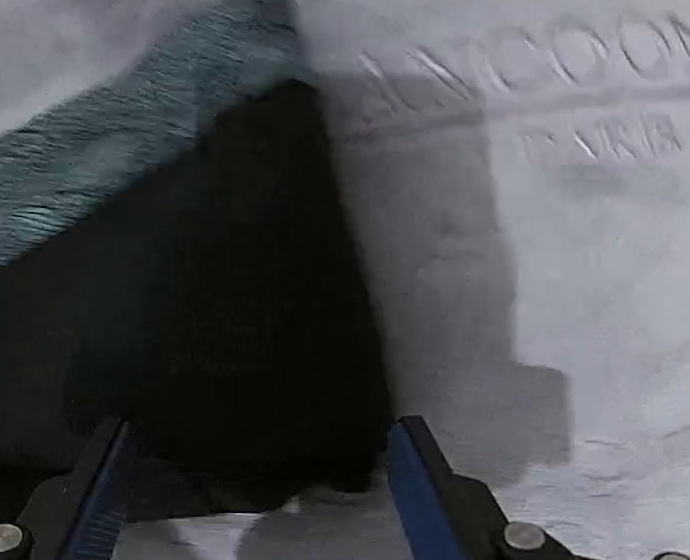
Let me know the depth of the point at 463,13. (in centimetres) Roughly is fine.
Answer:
approx. 19 centimetres
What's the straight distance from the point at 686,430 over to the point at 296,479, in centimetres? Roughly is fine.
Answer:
approx. 12 centimetres
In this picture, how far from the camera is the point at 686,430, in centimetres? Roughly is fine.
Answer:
approx. 15 centimetres
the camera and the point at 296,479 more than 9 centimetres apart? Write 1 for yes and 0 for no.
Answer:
1
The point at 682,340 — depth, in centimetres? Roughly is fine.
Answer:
approx. 15 centimetres
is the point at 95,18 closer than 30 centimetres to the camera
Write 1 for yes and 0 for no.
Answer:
1
